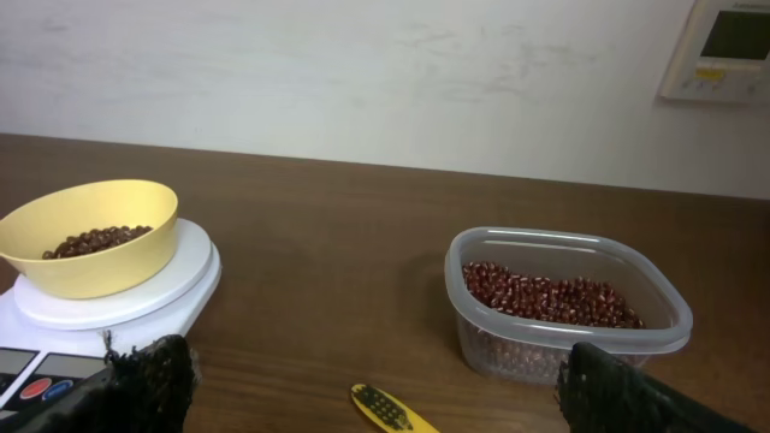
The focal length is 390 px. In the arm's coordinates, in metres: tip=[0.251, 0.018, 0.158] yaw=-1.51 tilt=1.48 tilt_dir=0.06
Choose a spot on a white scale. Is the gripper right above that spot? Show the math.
White scale: at (49, 325)
Going straight down, the gripper lands: below the picture
Offset right in the picture ≈ -0.230 m
Offset up in the picture ≈ 0.131 m
Picture right, in the arm's axes = (cos(yaw), sin(yaw)) = (cos(-1.51), sin(-1.51)) = (0.061, -0.998)
Picture up, in the arm's axes = (-sin(yaw), cos(yaw)) = (0.998, 0.061)
Move = offset right * picture right + offset up * picture up = -0.230 * (0.061, -0.998) + 0.131 * (0.998, 0.061) = (0.117, 0.238) m
Target = tip + move = (0.251, 0.018) + (0.117, 0.238) = (0.368, 0.256) m
Distance to move = sqrt(0.117^2 + 0.238^2) = 0.265 m
Lined up (within 0.02 m)? 0.265 >= 0.02, so no
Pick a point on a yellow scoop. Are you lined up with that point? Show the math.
Yellow scoop: at (386, 410)
Going straight down, the gripper lands: below the picture
Offset right in the picture ≈ 0.010 m
Offset up in the picture ≈ 0.092 m
Picture right, in the arm's axes = (cos(yaw), sin(yaw)) = (cos(-1.51), sin(-1.51)) = (0.061, -0.998)
Picture up, in the arm's axes = (-sin(yaw), cos(yaw)) = (0.998, 0.061)
Move = offset right * picture right + offset up * picture up = 0.010 * (0.061, -0.998) + 0.092 * (0.998, 0.061) = (0.092, -0.004) m
Target = tip + move = (0.251, 0.018) + (0.092, -0.004) = (0.343, 0.014) m
Distance to move = sqrt(0.092^2 + (-0.004)^2) = 0.092 m
Lined up (within 0.02 m)? 0.092 >= 0.02, so no
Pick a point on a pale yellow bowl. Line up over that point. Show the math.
Pale yellow bowl: at (132, 203)
Going straight down, the gripper lands: below the picture
Offset right in the picture ≈ -0.226 m
Offset up in the picture ≈ 0.245 m
Picture right, in the arm's axes = (cos(yaw), sin(yaw)) = (cos(-1.51), sin(-1.51)) = (0.061, -0.998)
Picture up, in the arm's axes = (-sin(yaw), cos(yaw)) = (0.998, 0.061)
Move = offset right * picture right + offset up * picture up = -0.226 * (0.061, -0.998) + 0.245 * (0.998, 0.061) = (0.231, 0.240) m
Target = tip + move = (0.251, 0.018) + (0.231, 0.240) = (0.482, 0.258) m
Distance to move = sqrt(0.231^2 + 0.240^2) = 0.333 m
Lined up to begin with (within 0.02 m)? 0.333 >= 0.02, so no
